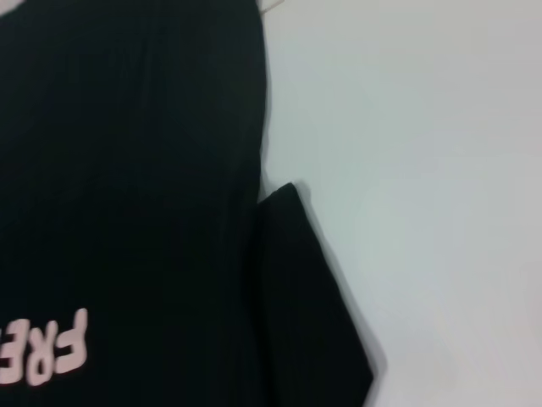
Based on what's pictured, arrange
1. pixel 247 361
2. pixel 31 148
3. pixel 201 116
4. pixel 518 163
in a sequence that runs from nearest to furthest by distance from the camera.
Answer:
pixel 518 163 < pixel 247 361 < pixel 201 116 < pixel 31 148

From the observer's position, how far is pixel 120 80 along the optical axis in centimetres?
50.2

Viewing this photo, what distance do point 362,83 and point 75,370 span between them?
30.0cm

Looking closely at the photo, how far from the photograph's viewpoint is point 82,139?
50.2cm

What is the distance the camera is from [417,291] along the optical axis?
271mm

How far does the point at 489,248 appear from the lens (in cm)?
25.8

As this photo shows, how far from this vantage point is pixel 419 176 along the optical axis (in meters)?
0.292

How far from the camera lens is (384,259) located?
0.287 metres

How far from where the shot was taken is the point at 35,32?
643 mm

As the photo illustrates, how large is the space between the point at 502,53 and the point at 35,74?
1.705 ft

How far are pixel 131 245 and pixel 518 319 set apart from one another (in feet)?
0.932

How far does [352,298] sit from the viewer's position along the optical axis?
290mm

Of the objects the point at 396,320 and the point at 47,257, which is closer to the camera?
the point at 396,320

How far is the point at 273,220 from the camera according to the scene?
33.5 cm

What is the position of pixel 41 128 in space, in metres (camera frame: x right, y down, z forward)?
(-0.251, -0.082, 0.554)

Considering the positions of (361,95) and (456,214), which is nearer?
(456,214)

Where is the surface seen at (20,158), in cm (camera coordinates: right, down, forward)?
(-27.5, -5.0, 55.7)

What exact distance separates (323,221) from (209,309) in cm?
9.8

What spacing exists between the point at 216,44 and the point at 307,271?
0.229 metres

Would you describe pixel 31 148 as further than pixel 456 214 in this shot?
Yes

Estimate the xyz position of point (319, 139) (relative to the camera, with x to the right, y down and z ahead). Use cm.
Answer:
(2.9, -4.4, 34.2)

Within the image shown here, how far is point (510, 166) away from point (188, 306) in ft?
0.725

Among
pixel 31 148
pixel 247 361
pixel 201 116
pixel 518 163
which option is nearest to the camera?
pixel 518 163
